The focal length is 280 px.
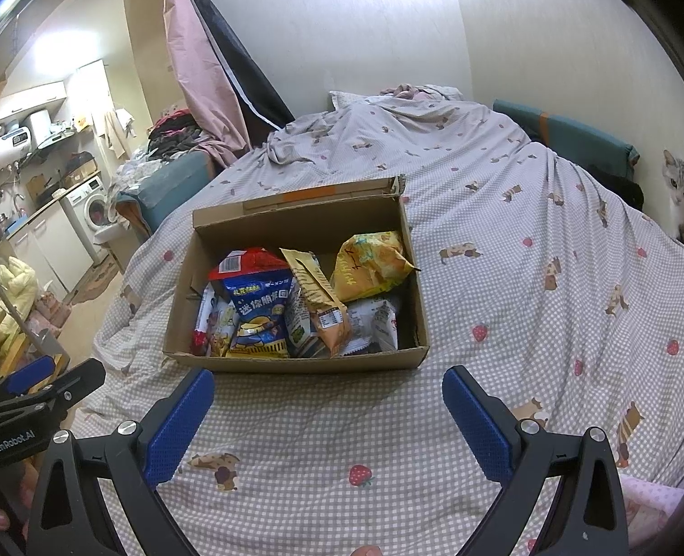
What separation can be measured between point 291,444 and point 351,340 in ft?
0.41

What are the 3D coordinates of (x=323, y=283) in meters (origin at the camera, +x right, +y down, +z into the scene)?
(-0.018, 0.005, 0.262)

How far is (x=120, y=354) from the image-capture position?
0.36 m

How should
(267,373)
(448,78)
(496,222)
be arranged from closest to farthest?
(267,373), (496,222), (448,78)

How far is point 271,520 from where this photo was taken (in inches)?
6.89

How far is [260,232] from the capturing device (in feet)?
1.18

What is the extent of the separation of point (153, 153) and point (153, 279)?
643mm

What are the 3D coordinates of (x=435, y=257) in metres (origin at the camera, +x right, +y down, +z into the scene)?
(0.152, -0.034, 0.433)

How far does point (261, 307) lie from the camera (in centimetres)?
29.2

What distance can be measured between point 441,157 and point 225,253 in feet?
2.21

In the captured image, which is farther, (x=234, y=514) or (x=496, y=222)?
(x=496, y=222)

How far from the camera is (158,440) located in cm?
5.7

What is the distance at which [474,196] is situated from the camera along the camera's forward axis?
531 mm

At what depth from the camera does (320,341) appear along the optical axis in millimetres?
250

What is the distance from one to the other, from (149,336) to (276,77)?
1.55 metres

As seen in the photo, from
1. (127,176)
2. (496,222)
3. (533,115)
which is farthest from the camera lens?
(533,115)

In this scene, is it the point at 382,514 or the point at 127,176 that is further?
the point at 127,176

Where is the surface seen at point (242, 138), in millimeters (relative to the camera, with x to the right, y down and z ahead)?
(-425, -617, 1051)

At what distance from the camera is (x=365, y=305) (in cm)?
28.1

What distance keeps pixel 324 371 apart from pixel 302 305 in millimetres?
74

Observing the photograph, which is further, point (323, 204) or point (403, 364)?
point (323, 204)

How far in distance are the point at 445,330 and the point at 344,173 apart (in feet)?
2.09

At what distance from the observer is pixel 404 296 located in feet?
0.97
